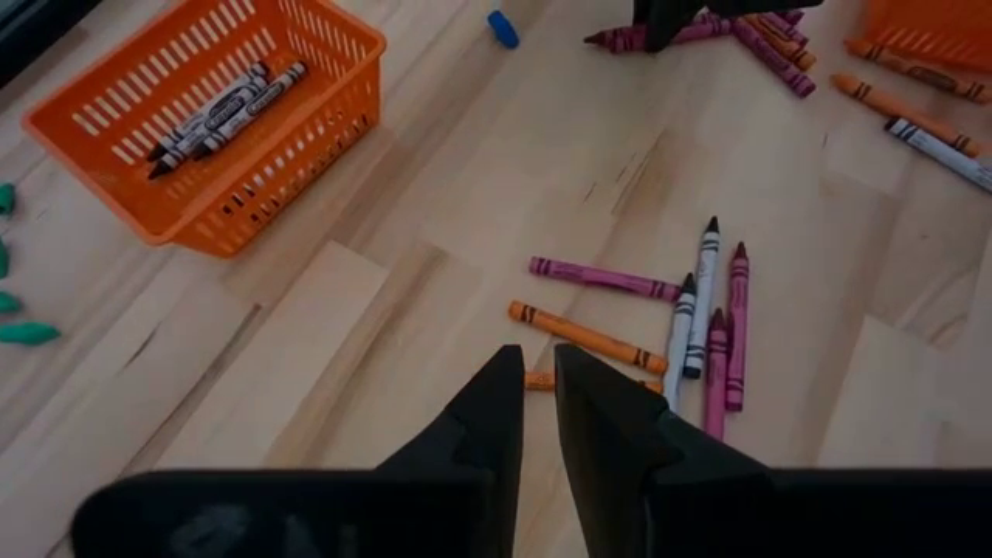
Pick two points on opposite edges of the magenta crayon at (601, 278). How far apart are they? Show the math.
True span ≈ 7.7 cm
Opposite edges: (531, 264), (677, 293)
Span in the image = √((677 − 531)² + (293 − 264)²) = 149 px
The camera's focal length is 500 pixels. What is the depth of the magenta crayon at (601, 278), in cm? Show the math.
Depth = focal length × true span ÷ span in the image = 500 × 7.7 ÷ 149 = 25.8 cm
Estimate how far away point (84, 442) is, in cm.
24.4
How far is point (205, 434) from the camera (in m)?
0.245
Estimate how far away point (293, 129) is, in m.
0.245
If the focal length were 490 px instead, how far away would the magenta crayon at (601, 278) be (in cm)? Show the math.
Depth = focal length × true span ÷ span in the image = 490 × 7.7 ÷ 149 = 25.3 cm
